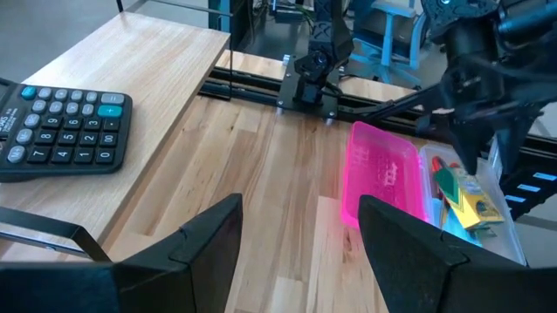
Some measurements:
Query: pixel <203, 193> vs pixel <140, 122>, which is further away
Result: Pixel <203, 193>
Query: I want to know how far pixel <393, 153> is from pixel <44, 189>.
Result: ~0.538 meters
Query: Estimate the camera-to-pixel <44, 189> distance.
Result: ~0.259 meters
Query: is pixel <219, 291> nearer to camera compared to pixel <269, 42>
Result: Yes
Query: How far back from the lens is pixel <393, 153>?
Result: ~0.560 meters
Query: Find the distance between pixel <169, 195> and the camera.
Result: ~0.443 meters
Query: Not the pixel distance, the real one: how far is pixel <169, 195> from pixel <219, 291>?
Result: ~0.397 meters
